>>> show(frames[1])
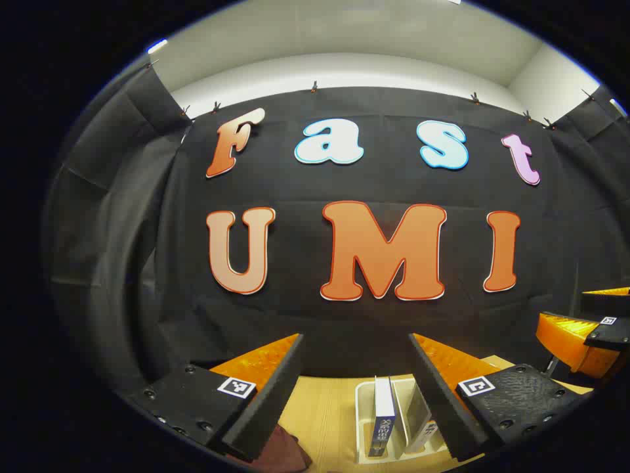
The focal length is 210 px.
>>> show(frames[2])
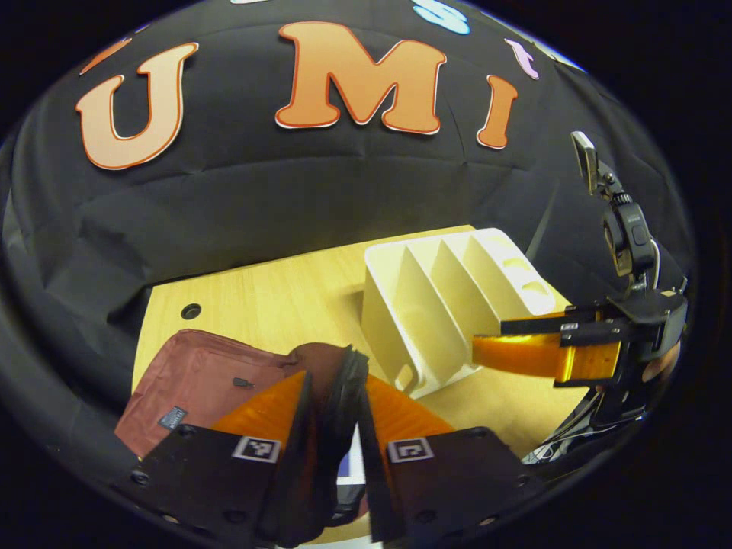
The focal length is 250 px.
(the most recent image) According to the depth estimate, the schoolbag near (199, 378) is 29 cm from the camera.
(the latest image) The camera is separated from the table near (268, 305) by 53 cm.
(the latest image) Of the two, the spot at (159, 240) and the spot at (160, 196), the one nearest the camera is the spot at (160, 196).
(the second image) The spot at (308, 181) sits 49 cm from the camera.
